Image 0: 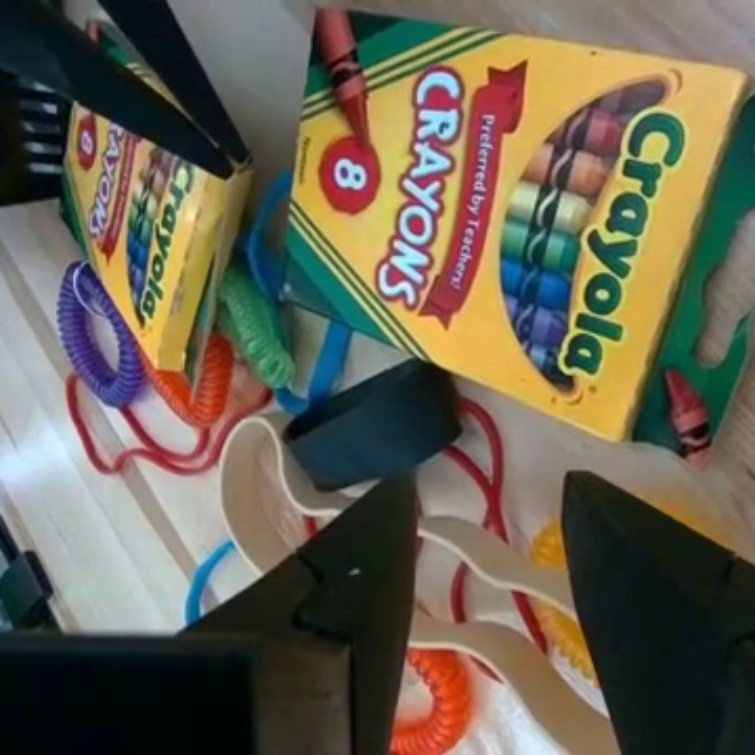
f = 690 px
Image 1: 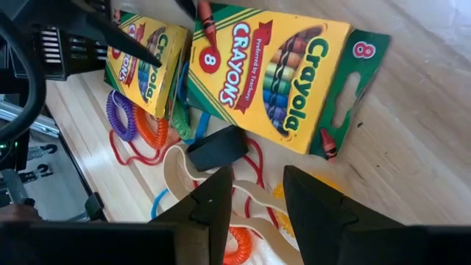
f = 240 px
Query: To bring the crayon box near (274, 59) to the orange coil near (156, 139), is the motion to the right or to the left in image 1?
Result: left
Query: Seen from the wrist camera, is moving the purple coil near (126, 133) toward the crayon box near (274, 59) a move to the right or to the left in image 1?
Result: right
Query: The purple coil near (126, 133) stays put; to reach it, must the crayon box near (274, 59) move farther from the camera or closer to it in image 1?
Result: farther
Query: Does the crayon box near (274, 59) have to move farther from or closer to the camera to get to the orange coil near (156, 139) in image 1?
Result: farther
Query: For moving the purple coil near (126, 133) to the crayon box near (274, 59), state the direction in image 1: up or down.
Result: up
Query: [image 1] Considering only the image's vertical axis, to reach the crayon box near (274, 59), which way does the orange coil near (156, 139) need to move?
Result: up
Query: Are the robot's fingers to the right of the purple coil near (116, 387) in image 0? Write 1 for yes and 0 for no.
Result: 1
